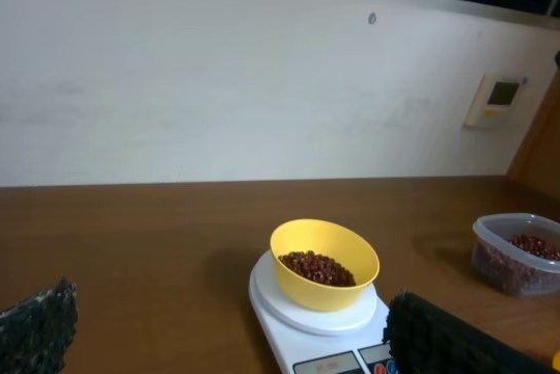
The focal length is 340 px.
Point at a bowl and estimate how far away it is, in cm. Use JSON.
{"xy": [316, 235], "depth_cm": 42.4}
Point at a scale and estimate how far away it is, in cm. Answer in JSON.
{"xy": [324, 342], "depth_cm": 33.4}
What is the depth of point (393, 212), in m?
0.661
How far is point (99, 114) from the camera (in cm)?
56.1
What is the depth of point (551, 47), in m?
0.791
